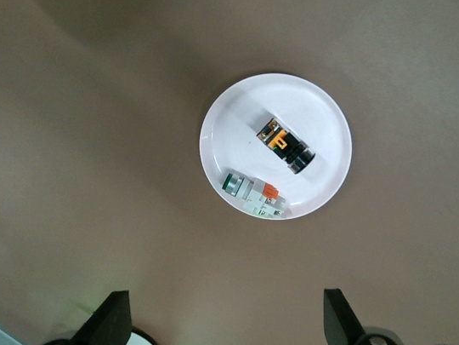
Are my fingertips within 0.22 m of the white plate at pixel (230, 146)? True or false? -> false
